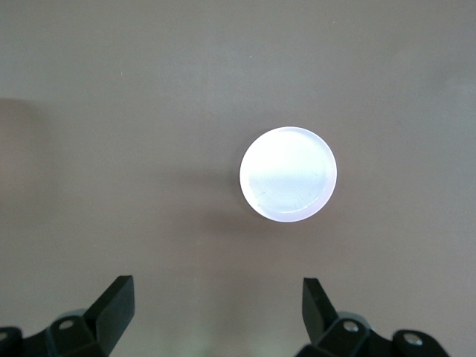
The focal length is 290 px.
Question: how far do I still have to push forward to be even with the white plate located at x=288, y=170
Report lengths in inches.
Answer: 15.8 inches.

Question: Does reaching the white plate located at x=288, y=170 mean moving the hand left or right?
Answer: Right.

